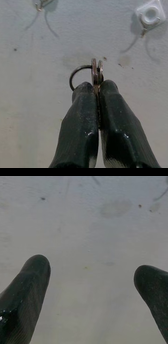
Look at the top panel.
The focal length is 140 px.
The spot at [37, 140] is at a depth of 47.1 cm.
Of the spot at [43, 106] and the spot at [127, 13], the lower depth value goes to the spot at [127, 13].
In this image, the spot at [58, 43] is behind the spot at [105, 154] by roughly 25.6 cm.
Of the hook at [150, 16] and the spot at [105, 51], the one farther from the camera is the spot at [105, 51].
